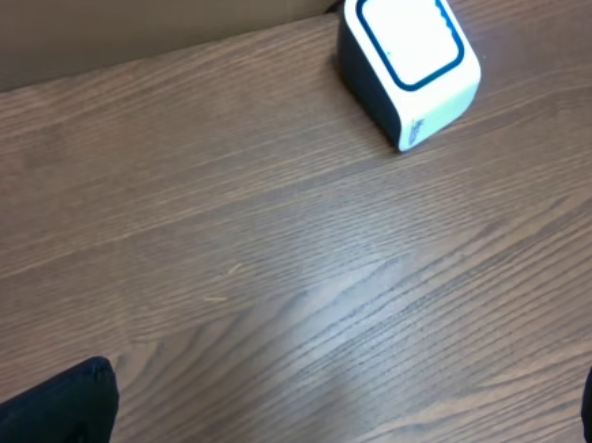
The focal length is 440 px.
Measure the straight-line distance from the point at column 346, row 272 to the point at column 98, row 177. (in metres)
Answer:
0.226 m.
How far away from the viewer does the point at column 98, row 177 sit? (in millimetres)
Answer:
397 mm.
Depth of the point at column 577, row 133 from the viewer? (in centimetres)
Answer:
40.6 cm.
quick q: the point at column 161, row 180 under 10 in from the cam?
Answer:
No.
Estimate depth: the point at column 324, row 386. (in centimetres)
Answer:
34.3 cm.
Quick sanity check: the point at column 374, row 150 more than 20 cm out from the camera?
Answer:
Yes.
